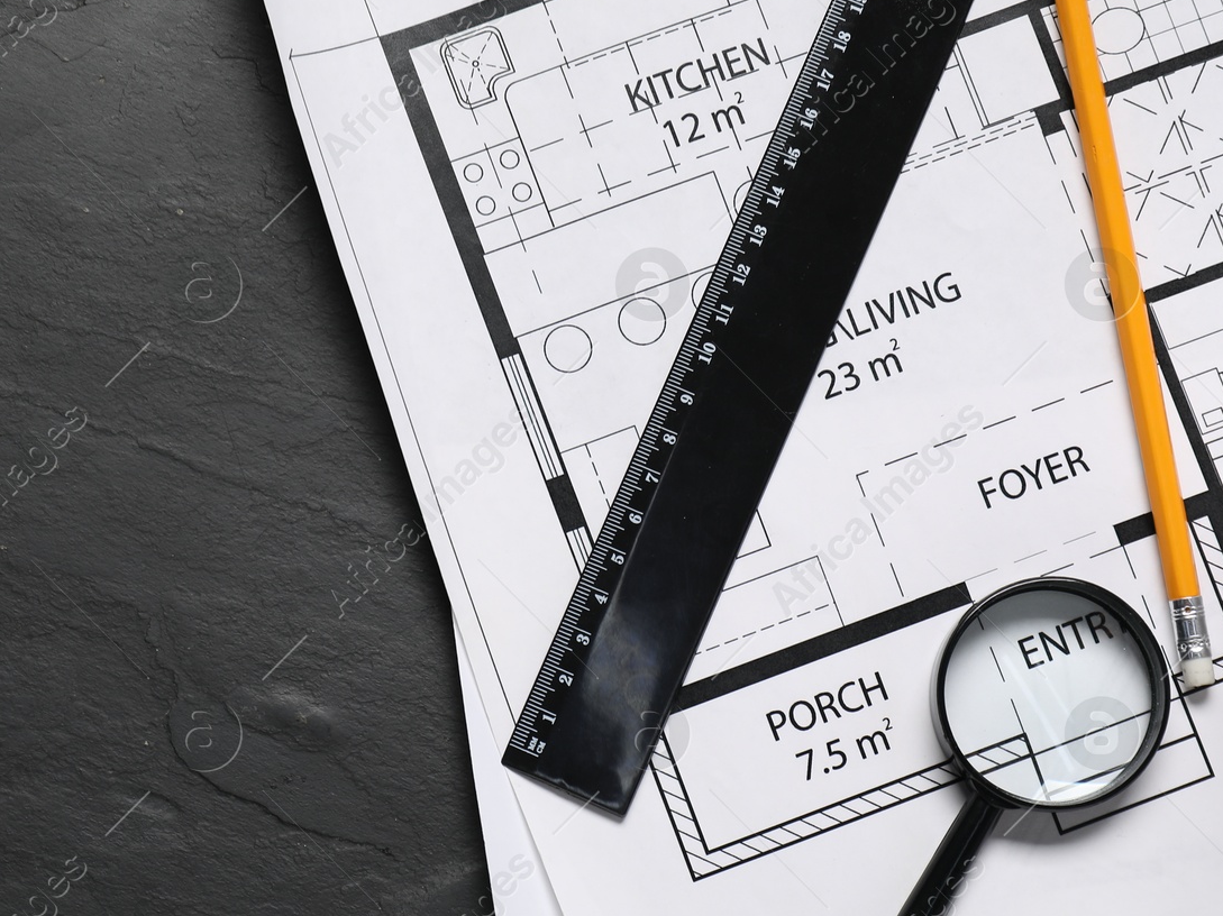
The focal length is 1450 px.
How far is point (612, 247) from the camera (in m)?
0.353
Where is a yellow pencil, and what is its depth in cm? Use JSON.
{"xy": [1129, 318], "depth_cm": 34.6}
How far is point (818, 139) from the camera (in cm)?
35.3
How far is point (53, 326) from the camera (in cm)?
35.5
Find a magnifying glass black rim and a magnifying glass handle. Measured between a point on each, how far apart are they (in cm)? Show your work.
Magnifying glass black rim: pixel (1134, 633), depth ≈ 33.0 cm
Magnifying glass handle: pixel (922, 912), depth ≈ 33.6 cm
Offset across the image ≈ 8.0 cm
Depth offset = 33.6 - 33.0 = 0.6 cm
Total distance = sqrt(offset across the image^2 + depth offset^2) = sqrt(8.0^2 + 0.6^2) = 8.0 cm
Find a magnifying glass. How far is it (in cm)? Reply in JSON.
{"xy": [1028, 736], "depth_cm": 33.2}
